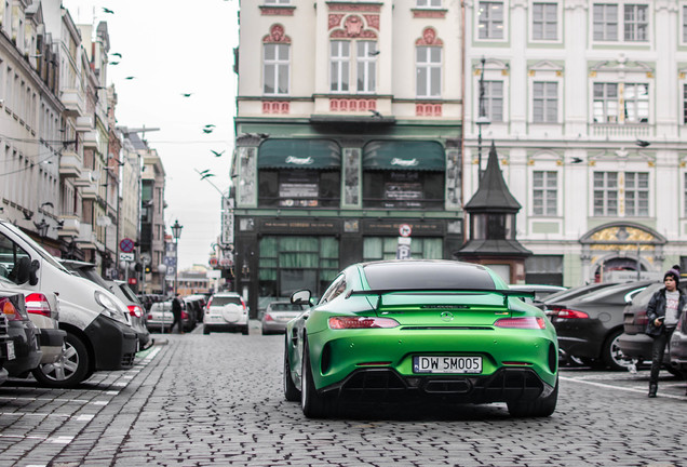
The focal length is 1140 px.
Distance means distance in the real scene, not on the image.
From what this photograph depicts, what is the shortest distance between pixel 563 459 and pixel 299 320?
4.37 meters

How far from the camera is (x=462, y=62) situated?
167 ft

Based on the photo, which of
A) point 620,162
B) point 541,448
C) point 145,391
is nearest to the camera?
point 541,448

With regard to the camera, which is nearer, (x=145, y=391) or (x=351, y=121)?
(x=145, y=391)

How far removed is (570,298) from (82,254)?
5099 centimetres

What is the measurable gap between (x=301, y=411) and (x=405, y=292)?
207cm

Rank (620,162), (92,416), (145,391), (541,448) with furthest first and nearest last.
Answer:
(620,162), (145,391), (92,416), (541,448)

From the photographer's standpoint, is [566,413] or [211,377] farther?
[211,377]

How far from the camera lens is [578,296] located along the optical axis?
802 inches

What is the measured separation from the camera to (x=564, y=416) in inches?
409

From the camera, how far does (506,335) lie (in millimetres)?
9203

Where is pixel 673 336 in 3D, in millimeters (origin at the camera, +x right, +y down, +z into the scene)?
(3906, 1221, 13500)

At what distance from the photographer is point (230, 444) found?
8195 millimetres

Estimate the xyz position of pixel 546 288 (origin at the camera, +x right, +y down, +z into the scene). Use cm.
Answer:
(428, 115, 2408)

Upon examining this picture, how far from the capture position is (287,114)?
49.9m

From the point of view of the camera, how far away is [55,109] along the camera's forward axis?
57.8 metres

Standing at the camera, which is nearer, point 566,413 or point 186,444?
point 186,444

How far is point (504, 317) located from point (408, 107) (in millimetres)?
41597

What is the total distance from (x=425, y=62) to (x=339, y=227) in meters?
8.48

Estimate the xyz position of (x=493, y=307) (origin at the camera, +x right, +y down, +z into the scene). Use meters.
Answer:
(1.23, 0.61, 9.37)

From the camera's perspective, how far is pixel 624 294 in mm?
19109

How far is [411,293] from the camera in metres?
9.42

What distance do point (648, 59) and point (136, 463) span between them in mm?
47292
